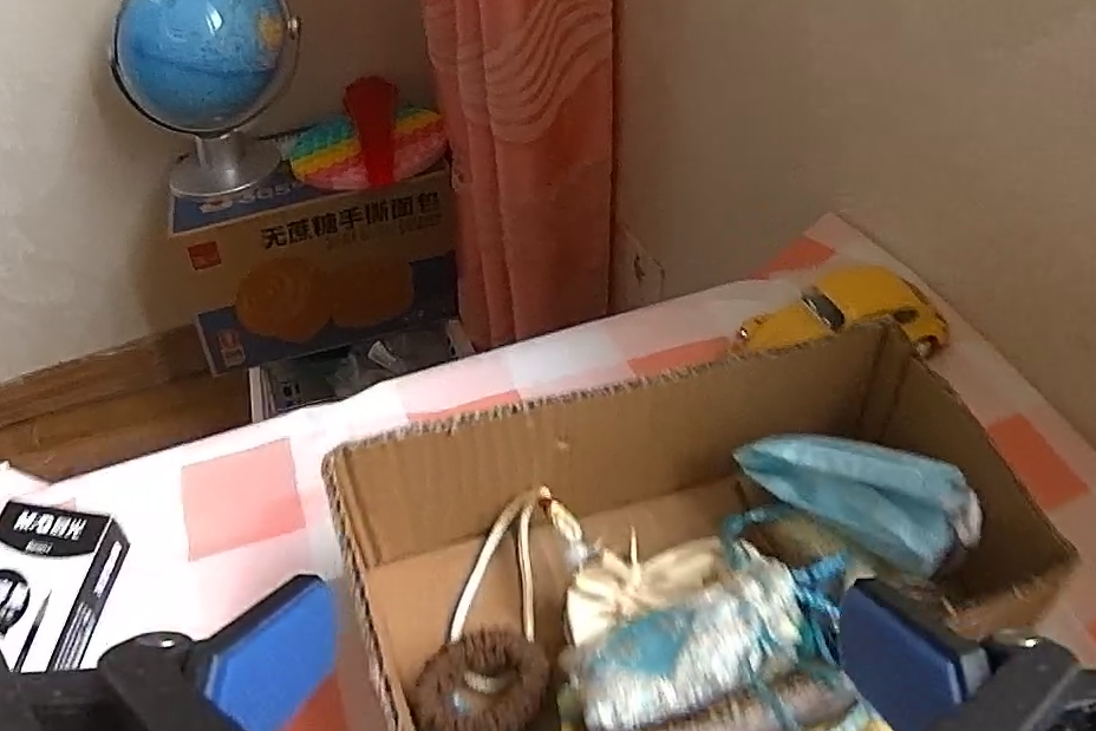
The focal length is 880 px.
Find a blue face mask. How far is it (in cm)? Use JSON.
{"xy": [859, 497], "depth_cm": 30.4}
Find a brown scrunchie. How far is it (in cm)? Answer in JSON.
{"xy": [477, 677], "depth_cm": 28.7}
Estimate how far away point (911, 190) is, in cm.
48.0
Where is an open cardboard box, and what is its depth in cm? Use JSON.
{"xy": [599, 415], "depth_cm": 32.4}
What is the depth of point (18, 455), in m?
1.11
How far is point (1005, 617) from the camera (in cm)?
25.4
